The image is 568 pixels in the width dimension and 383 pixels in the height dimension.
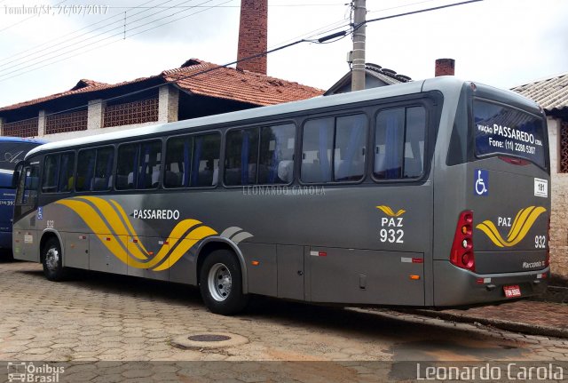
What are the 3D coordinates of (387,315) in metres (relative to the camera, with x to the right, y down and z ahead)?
(1.64, 1.95, 10.10)

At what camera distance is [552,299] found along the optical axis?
11.6 m

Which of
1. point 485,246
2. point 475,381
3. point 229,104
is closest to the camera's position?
point 475,381

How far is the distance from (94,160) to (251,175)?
4568 mm

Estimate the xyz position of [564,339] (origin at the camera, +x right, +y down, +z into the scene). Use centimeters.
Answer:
(369, 195, 840)

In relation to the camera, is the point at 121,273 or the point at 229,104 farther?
the point at 229,104

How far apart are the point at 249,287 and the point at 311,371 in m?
3.01

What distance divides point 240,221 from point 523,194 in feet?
12.7

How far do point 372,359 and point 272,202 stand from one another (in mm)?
2848

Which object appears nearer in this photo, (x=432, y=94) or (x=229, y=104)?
(x=432, y=94)

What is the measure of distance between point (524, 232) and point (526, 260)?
13.9 inches

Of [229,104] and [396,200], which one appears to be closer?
[396,200]

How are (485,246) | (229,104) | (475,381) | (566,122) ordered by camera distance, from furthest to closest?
(229,104) > (566,122) > (485,246) > (475,381)

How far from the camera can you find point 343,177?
798 cm

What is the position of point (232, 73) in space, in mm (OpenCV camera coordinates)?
(-2032, -4701, 25406)

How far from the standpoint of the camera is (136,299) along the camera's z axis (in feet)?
37.2

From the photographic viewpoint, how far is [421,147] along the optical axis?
7.23 meters

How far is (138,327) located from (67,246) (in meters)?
5.38

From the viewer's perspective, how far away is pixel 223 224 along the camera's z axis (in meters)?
9.55

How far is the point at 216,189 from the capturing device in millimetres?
9742

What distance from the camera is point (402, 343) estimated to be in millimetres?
7762

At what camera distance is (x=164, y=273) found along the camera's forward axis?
10.6 m

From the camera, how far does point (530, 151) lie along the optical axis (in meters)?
8.00
